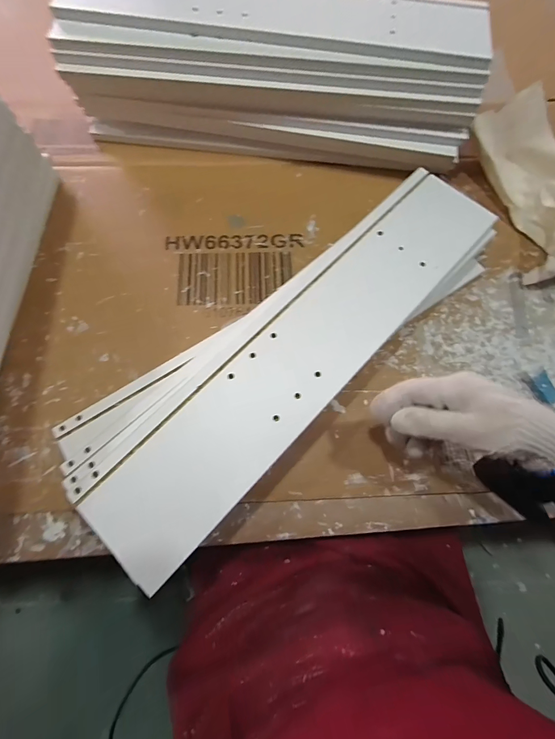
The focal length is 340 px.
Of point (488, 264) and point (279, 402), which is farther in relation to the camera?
point (488, 264)

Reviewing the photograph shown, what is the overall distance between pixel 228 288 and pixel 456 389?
30.7 cm

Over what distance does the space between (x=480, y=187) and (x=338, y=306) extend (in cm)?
34.9

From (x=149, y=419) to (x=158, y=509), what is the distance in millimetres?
88

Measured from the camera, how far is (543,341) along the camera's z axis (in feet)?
1.450

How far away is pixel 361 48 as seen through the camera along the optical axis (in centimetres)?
43.0

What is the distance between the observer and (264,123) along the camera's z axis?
0.502 m

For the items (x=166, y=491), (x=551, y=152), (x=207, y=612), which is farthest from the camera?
(x=551, y=152)

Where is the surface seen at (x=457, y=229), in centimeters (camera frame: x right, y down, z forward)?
(22.2, -17.3, 42.2)

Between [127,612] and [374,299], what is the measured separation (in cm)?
120.4

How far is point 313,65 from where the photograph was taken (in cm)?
45.0

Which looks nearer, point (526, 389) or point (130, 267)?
point (526, 389)

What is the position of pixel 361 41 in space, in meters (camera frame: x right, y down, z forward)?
(0.104, -0.410, 0.426)

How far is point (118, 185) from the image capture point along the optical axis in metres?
0.510

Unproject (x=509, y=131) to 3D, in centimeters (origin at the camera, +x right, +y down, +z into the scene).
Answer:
(35.6, -36.7, 52.5)

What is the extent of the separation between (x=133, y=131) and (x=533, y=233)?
61.7cm

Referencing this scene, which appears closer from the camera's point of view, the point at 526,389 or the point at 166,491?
the point at 166,491

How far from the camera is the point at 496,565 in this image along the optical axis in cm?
108.2

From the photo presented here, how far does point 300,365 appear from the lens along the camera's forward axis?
0.361 m

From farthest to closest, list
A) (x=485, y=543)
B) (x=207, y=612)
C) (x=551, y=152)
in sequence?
1. (x=485, y=543)
2. (x=551, y=152)
3. (x=207, y=612)

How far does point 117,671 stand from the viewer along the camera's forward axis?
39.41 inches

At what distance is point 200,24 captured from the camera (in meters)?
0.439

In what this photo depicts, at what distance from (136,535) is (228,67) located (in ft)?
1.905
